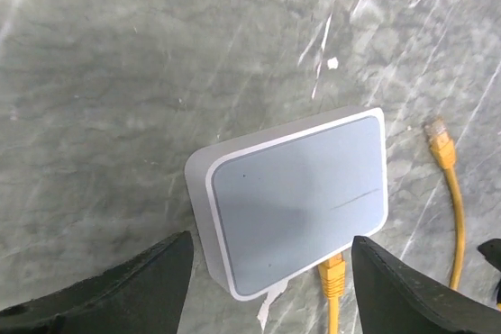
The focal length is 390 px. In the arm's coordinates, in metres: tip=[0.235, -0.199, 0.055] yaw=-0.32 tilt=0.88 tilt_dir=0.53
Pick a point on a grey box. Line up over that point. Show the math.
Grey box: at (297, 203)
Spot straight below the gripper: (241, 226)
Offset right in the picture ≈ 0.030 m
Offset up in the picture ≈ 0.005 m
Picture right, in the arm's axes = (cos(yaw), sin(yaw)) = (cos(-0.32), sin(-0.32)) = (0.949, -0.315)
Picture up, in the arm's axes = (-sin(yaw), cos(yaw)) = (0.315, 0.949)
Move = offset right * picture right + offset up * picture up = 0.030 * (0.949, -0.315) + 0.005 * (0.315, 0.949) = (0.030, -0.005) m
Target = tip + move = (0.235, -0.199) + (0.030, -0.005) = (0.265, -0.204) m
Distance to move = sqrt(0.030^2 + (-0.005)^2) = 0.030 m
Lined up already (within 0.02 m)? 0.030 >= 0.02, so no
